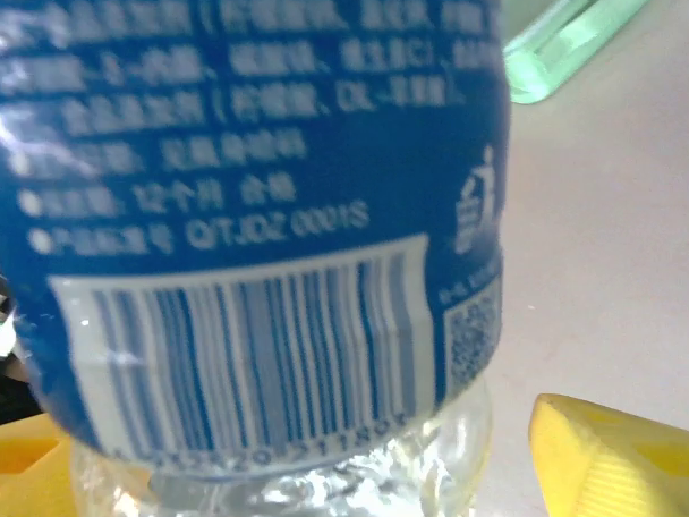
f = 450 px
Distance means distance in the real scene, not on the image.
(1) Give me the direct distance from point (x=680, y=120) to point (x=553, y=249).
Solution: Best guess: 6.3 inches.
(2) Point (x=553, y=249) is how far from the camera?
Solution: Estimated at 16.9 inches.
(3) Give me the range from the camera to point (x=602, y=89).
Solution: 19.5 inches, roughly.
